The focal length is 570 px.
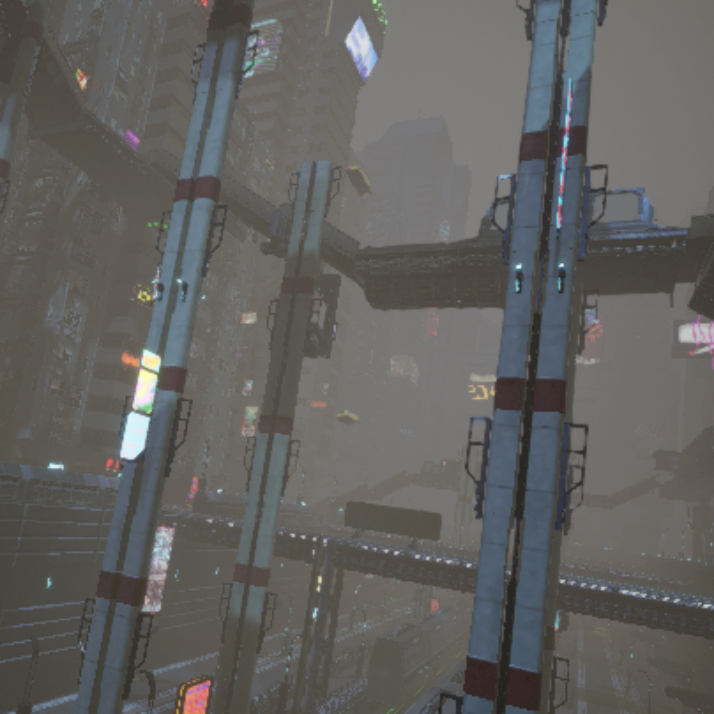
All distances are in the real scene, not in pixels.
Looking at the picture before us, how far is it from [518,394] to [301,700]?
1280 inches

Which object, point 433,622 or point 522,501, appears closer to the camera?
point 522,501

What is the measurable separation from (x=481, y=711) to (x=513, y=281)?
1388cm

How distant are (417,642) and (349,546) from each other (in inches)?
662

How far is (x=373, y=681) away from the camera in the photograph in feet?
135

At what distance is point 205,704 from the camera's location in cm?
2650

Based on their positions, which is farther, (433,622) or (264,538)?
(433,622)

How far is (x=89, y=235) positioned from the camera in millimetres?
49359

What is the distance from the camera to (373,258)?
36722 millimetres

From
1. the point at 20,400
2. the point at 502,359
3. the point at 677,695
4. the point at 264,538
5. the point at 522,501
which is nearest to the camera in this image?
the point at 522,501

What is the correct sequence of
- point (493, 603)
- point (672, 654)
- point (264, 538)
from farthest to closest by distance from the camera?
point (672, 654) > point (264, 538) > point (493, 603)

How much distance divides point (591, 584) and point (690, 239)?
19.0m

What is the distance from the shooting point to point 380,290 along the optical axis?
122ft

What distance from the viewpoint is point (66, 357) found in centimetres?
4689

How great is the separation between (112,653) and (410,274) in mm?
26356

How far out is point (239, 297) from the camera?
7344 centimetres

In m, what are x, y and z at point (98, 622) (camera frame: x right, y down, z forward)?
(-10.77, 11.08, 21.80)

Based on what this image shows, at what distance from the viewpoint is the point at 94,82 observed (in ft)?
166

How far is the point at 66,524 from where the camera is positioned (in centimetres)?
3330

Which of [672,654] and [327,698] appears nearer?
[327,698]

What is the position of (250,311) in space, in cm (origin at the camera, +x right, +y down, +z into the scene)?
(-1379, -528, 7270)

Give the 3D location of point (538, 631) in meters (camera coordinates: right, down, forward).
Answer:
(5.43, 8.32, 16.36)

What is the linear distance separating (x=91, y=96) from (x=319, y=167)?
88.9 ft
